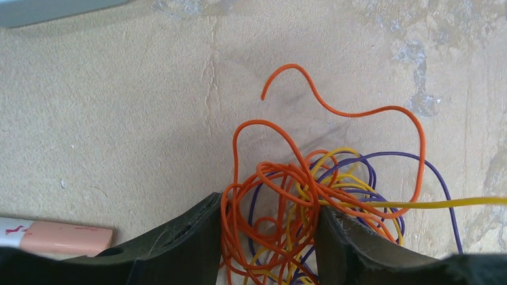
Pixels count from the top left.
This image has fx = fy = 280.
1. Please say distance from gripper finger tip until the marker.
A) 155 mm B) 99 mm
B)
